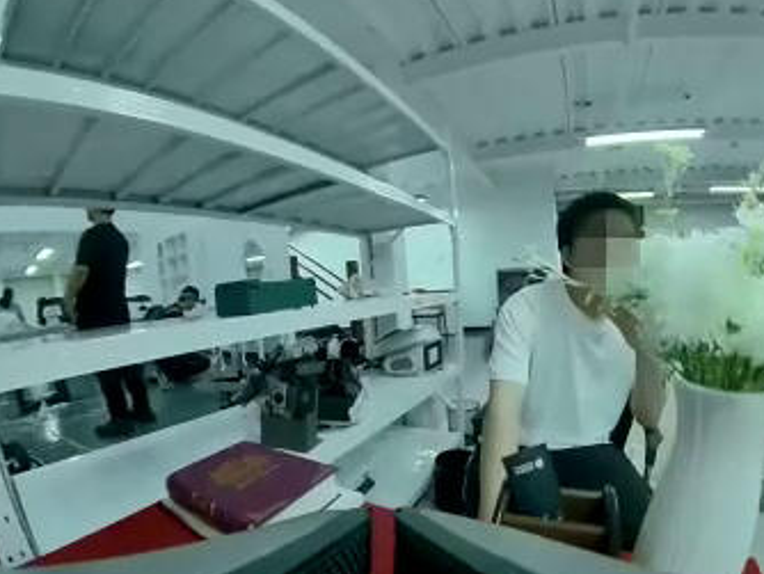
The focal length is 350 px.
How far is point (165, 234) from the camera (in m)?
4.013
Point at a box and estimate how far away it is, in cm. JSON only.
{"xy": [248, 298], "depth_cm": 76.6}
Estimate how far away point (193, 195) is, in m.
1.053
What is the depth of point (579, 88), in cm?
255.8
